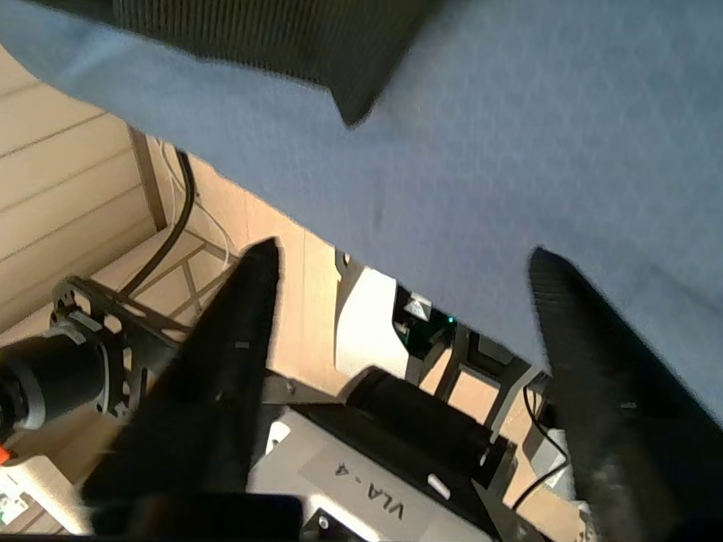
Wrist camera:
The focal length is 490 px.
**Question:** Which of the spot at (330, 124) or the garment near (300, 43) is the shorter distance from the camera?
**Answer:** The garment near (300, 43) is nearer the lens.

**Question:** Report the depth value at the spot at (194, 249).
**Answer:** Maybe 165.5 centimetres.

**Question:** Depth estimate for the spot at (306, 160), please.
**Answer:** Looks like 22.6 centimetres.

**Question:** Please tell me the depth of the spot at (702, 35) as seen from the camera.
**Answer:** Somewhere near 11.5 centimetres.

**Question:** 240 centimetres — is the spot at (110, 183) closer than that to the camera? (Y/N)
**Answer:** Y

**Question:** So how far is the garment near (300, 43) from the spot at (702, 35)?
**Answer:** Roughly 11.3 centimetres in a straight line.

